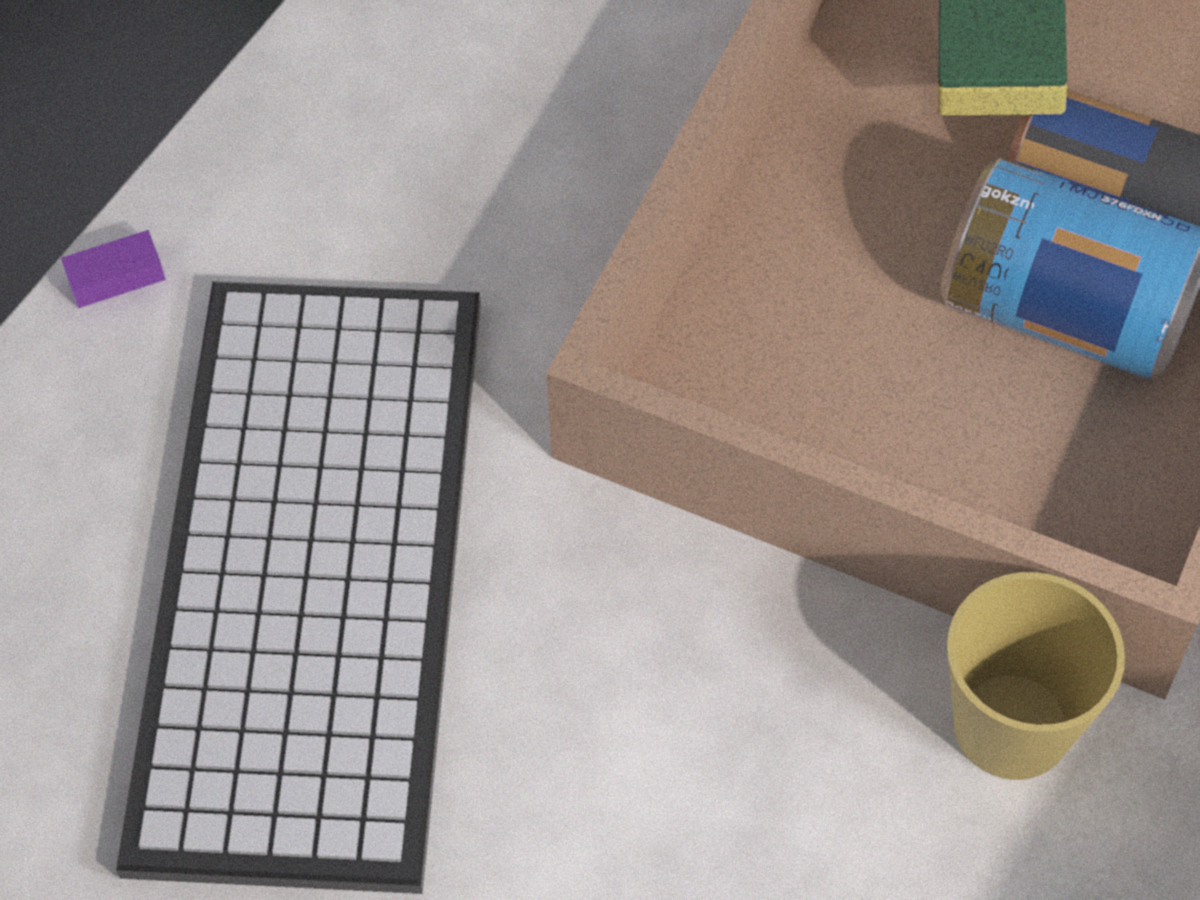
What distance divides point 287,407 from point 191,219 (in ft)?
0.43

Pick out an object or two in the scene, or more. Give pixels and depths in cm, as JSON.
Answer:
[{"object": "keyboard", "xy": [307, 593], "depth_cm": 112.4}, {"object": "block", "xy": [113, 268], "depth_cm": 121.5}]

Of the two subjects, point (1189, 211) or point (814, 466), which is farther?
point (1189, 211)

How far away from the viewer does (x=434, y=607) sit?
1123 mm

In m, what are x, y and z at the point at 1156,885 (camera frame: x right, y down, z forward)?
(0.236, 0.185, 1.067)

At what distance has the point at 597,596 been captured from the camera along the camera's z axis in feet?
3.74

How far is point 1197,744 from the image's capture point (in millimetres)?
1099

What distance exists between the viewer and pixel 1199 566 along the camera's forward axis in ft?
3.47

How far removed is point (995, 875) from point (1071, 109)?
0.37 m

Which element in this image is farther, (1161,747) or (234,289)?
(234,289)

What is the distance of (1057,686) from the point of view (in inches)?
43.36

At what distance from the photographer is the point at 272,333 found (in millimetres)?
1194

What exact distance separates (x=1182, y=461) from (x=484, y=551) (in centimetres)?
32.7

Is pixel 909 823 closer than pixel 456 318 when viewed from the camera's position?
Yes

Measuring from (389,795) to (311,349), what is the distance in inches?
9.09

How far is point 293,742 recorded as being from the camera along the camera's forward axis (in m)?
1.09

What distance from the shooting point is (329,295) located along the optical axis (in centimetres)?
120.8

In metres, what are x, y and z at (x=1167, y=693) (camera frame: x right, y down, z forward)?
(0.249, 0.107, 1.104)
